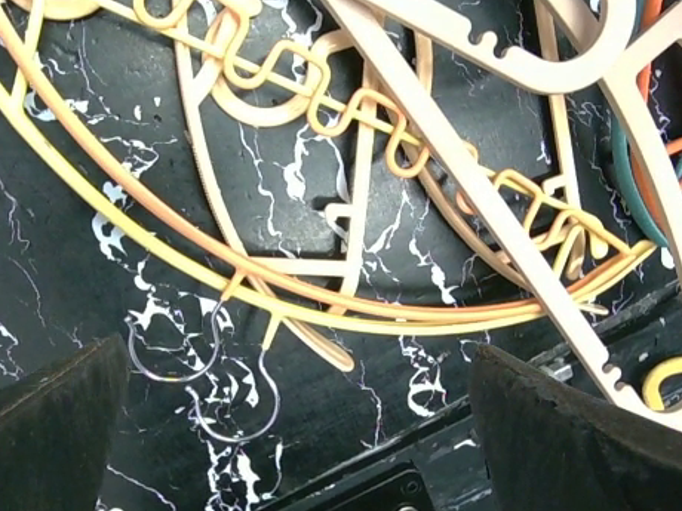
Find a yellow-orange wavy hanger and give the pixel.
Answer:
[326,105]

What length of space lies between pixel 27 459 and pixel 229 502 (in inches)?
11.88

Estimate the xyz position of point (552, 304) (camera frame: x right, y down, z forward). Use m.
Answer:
(0.120, 0.028, 0.340)

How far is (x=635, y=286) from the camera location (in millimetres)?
421

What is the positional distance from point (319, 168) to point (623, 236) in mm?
219

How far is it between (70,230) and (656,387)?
41.3 centimetres

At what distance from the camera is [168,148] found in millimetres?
308

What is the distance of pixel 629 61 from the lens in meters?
0.33

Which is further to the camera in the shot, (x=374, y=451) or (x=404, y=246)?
(x=374, y=451)

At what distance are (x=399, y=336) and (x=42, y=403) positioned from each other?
0.29 meters

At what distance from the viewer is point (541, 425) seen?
0.10 metres

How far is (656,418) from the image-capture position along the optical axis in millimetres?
367

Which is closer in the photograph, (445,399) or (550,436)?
(550,436)

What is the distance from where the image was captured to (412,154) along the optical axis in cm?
34.0

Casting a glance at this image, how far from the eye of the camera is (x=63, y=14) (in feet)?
0.90

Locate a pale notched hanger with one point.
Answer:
(549,274)

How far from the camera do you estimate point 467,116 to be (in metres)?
0.35

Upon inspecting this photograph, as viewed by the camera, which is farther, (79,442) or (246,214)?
(246,214)

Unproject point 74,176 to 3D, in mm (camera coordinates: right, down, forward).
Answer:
(-131, -39, 278)
